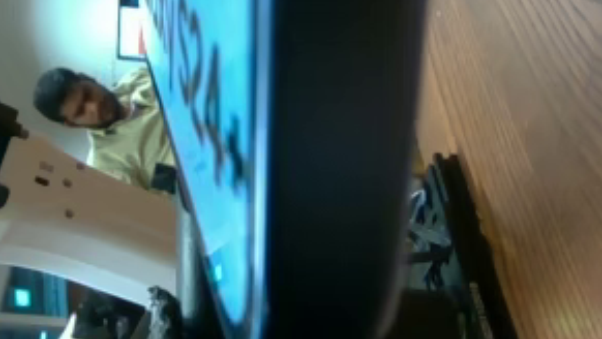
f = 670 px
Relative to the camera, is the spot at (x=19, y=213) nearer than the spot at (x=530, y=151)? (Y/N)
Y

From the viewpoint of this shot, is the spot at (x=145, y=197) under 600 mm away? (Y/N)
Y

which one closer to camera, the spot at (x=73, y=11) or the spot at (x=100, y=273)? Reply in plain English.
The spot at (x=73, y=11) and the spot at (x=100, y=273) differ in depth, and the closer of them is the spot at (x=100, y=273).

